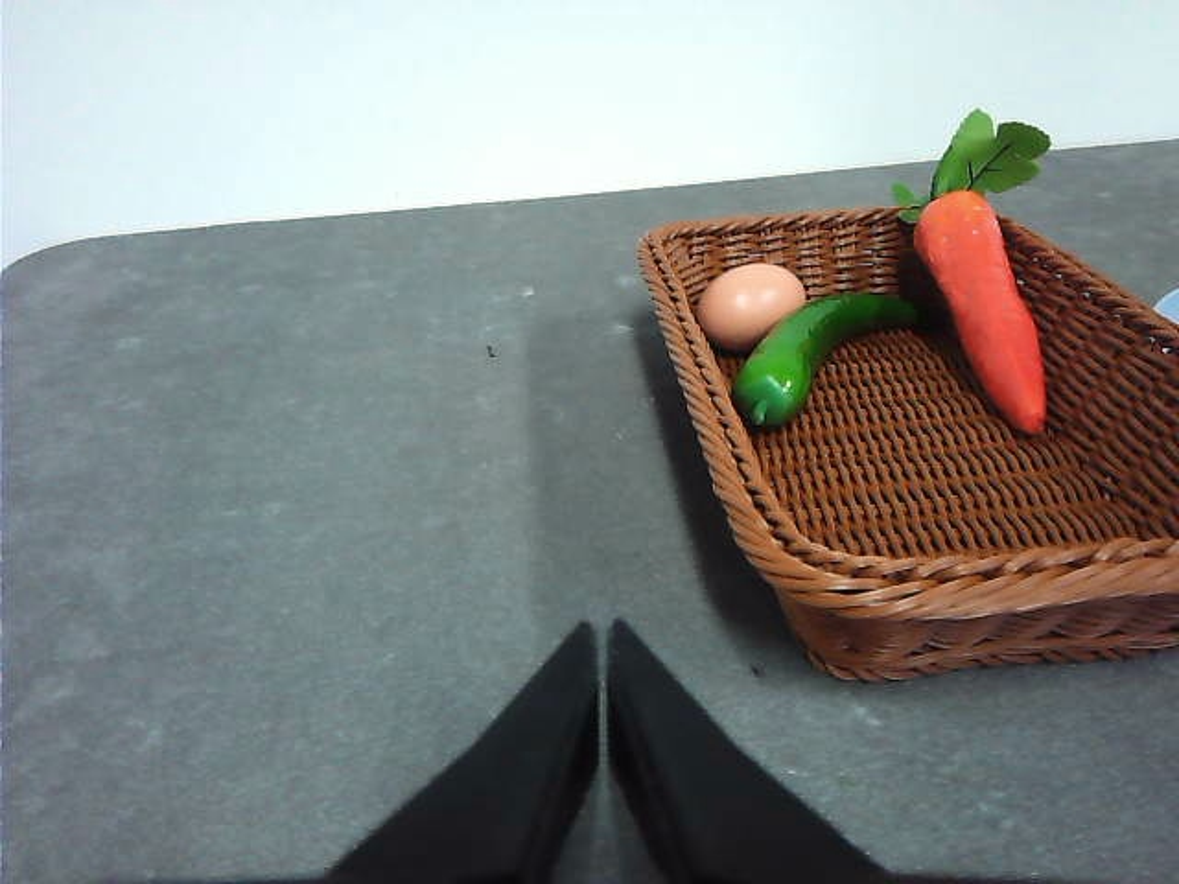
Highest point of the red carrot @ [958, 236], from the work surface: 8 cm
